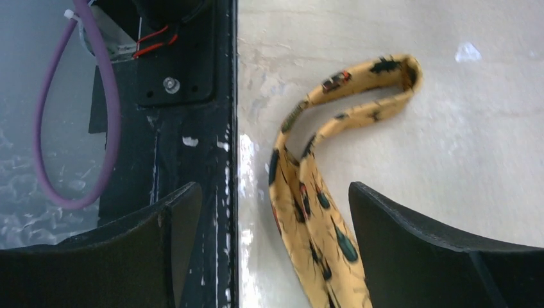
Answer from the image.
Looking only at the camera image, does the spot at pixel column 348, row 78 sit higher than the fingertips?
yes
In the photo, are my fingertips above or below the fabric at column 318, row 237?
above
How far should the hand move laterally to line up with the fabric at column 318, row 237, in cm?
right: 2.8 cm
